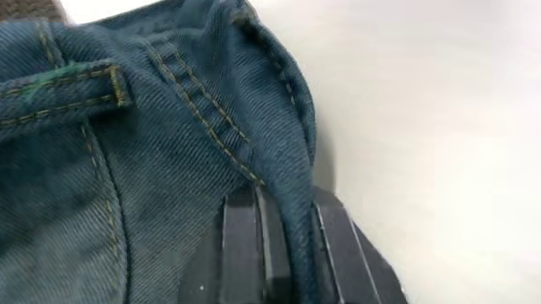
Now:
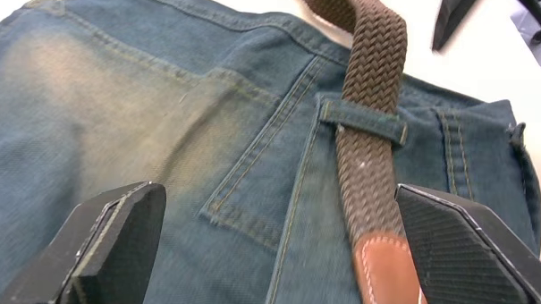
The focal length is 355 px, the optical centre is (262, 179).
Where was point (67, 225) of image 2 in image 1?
on the gripper
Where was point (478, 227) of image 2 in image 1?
on the gripper
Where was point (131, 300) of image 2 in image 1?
on the gripper
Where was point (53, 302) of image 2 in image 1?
on the gripper
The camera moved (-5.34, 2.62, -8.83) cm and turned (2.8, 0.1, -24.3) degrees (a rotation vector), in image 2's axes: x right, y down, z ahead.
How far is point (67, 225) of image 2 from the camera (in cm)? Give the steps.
Same point in image 1: it moves with the camera, so can't triangulate
Estimated depth ≈ 6.9 cm
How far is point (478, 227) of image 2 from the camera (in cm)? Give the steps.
Same point in image 1: it moves with the camera, so can't triangulate
Estimated depth ≈ 6.9 cm
